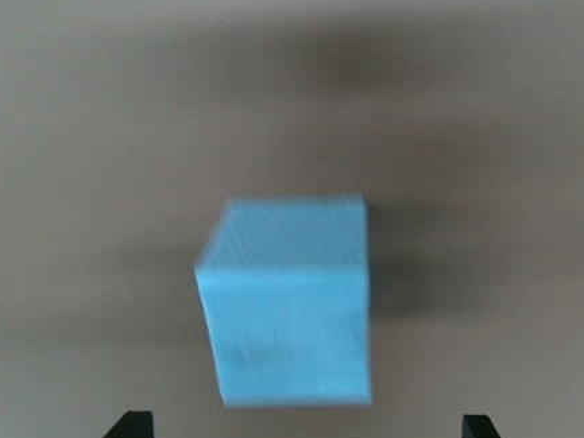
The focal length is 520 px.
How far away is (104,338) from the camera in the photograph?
292 mm

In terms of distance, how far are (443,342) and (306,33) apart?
0.17m

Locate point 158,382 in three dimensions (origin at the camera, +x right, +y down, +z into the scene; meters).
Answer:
(-0.076, 0.093, 0.305)

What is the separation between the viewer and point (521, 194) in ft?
0.75

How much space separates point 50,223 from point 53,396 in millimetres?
121

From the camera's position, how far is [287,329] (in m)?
0.20

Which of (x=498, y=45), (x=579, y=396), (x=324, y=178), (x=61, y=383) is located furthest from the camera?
(x=61, y=383)

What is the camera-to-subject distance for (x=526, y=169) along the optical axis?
22.2 centimetres

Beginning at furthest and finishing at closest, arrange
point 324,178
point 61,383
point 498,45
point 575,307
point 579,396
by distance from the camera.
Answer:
point 61,383 > point 579,396 > point 575,307 > point 324,178 > point 498,45

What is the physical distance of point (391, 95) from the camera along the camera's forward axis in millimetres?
213

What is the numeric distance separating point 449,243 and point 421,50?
9.1 centimetres

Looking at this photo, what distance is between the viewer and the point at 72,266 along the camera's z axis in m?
0.27

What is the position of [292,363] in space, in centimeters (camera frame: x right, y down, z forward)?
(0.0, 5.7, 20.6)

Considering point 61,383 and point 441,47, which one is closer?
point 441,47

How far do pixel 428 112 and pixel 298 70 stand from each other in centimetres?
5.6

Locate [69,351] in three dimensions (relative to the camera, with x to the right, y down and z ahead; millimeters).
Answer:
(-122, 73, 299)

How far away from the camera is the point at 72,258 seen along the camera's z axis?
269mm

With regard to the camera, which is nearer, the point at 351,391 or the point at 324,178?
the point at 351,391

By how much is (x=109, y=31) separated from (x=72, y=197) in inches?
3.16

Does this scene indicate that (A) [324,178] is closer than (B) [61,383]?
Yes

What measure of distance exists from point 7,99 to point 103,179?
0.05 meters

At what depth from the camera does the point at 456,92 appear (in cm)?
21.0

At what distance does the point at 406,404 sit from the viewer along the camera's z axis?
0.30 metres
